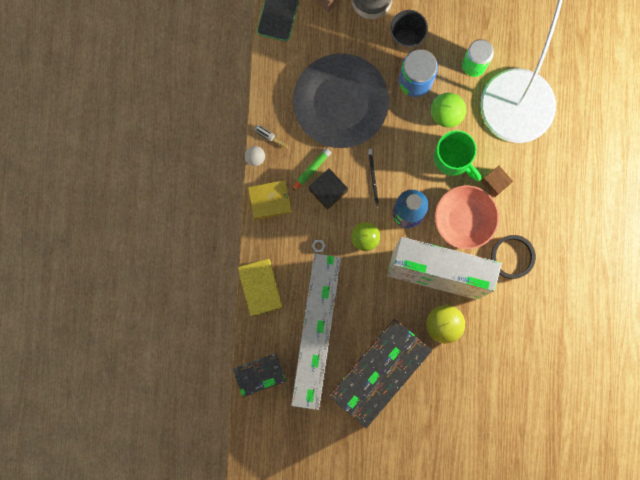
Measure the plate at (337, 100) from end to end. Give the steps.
Actual size ≈ 20.3 cm
Endpoints: (293, 100), (388, 100)
Size in pixels = 388 - 293 = 95 px
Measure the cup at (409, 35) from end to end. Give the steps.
Actual size ≈ 8.8 cm
Endpoints: (409, 10), (409, 52)
Size in pixels = 52 - 10 = 42 px
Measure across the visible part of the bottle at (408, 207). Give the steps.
Actual size ≈ 6.1 cm
Endpoints: (397, 200), (422, 216)
Size in pixels = sqrt((422 - 397)^2 + (216 - 200)^2) = 30 px
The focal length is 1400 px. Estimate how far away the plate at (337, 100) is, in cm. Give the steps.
Distance from the camera = focal length * actual size / size in pixels = 1400 * 20.3 / 95 = 299.2 cm
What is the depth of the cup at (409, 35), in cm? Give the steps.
Distance from the camera = focal length * actual size / size in pixels = 1400 * 8.8 / 42 = 293.3 cm
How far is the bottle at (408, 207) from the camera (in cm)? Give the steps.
Distance from the camera = focal length * actual size / size in pixels = 1400 * 6.1 / 30 = 284.7 cm
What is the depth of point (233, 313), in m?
3.761
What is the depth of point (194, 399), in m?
3.739
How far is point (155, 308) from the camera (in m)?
3.762
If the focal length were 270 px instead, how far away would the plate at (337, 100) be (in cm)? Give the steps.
Distance from the camera = focal length * actual size / size in pixels = 270 * 20.3 / 95 = 57.7 cm
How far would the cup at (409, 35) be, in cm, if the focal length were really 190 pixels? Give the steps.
Distance from the camera = focal length * actual size / size in pixels = 190 * 8.8 / 42 = 39.8 cm
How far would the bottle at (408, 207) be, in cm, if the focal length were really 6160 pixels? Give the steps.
Distance from the camera = focal length * actual size / size in pixels = 6160 * 6.1 / 30 = 1252.5 cm
